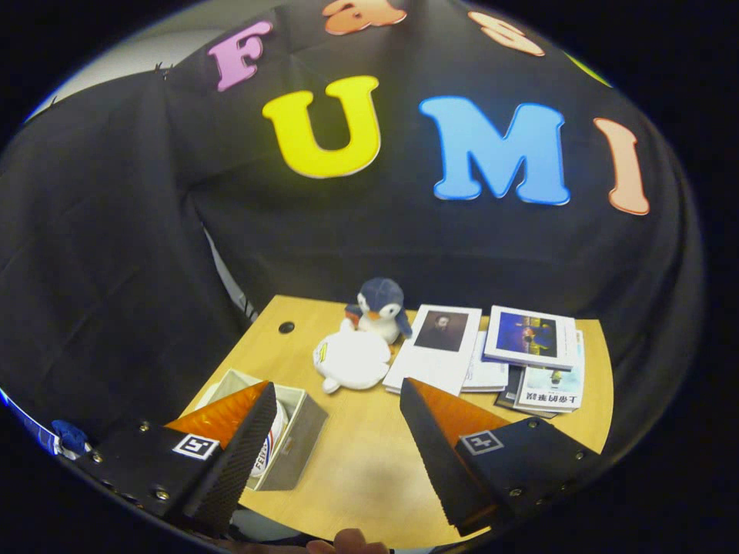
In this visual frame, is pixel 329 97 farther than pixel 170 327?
No

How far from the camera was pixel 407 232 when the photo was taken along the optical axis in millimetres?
698

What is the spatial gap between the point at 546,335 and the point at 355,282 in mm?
629

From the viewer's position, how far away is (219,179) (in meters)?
0.791

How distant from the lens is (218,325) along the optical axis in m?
1.103

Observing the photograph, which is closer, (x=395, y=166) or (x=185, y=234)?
(x=395, y=166)

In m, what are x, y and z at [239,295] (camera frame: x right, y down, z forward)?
(-0.674, 0.110, 1.194)

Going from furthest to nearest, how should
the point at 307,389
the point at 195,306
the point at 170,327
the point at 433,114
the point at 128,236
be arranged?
the point at 195,306
the point at 170,327
the point at 128,236
the point at 307,389
the point at 433,114

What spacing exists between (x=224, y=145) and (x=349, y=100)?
20.06 inches

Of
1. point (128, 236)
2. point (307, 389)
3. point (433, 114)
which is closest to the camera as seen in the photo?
point (433, 114)

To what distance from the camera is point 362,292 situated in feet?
1.875

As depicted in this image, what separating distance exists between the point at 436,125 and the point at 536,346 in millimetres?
622

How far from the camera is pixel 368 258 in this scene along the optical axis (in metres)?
0.797

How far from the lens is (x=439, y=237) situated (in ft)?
2.207

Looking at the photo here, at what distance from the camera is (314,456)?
40.1 centimetres

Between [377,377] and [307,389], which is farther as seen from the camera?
[307,389]

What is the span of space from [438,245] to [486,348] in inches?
13.44

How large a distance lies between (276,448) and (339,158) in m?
0.766

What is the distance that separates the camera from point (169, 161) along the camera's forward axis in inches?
29.31

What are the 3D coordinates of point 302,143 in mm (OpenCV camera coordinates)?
(-181, -450, 621)

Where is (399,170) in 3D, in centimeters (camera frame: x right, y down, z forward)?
(8.3, -31.4, 59.6)

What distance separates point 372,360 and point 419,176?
51.9cm

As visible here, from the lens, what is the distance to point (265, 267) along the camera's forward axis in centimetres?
97.5
